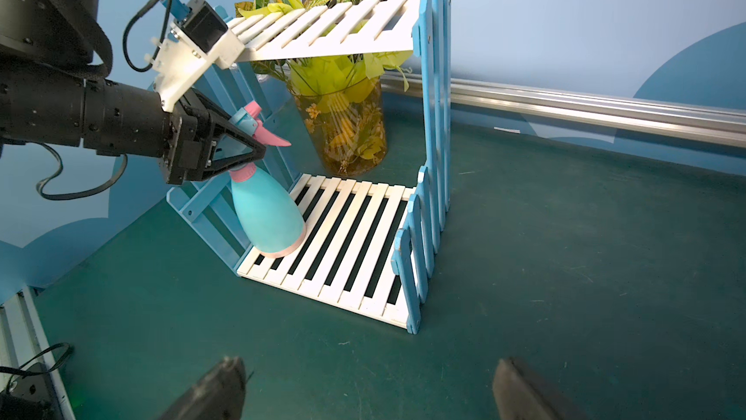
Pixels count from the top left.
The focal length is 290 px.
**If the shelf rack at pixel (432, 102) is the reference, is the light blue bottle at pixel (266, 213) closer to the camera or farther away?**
farther

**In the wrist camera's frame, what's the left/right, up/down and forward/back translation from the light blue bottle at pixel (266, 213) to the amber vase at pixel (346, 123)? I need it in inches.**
right by 4.3 inches, then up by 5.5 inches, then forward by 3.1 inches

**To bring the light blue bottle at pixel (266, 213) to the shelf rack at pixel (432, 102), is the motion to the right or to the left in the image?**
right

